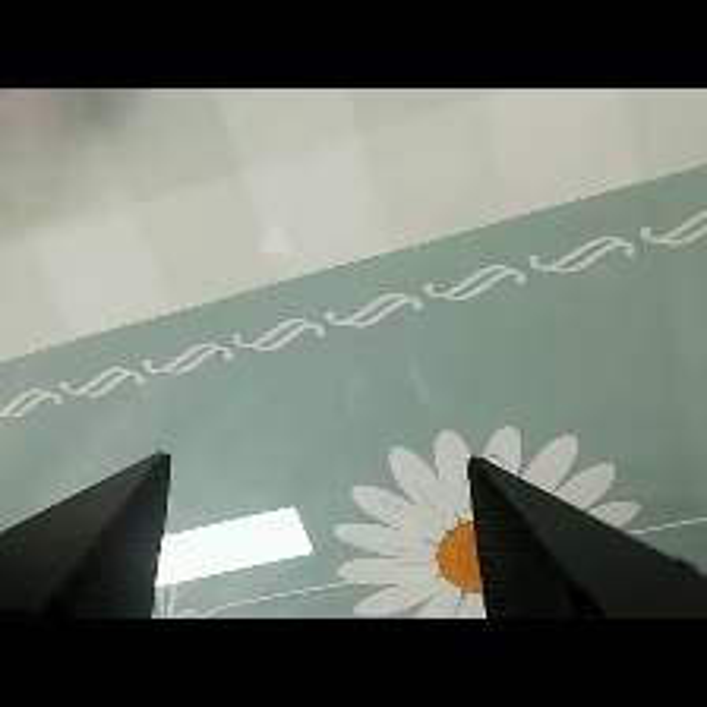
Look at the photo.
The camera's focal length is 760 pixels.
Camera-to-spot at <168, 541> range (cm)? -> approximately 31.4 centimetres
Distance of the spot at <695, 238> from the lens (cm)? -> approximately 24.0 centimetres
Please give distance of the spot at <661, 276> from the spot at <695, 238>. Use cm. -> approximately 1.5 centimetres
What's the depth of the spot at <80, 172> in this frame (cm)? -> approximately 25.2 centimetres
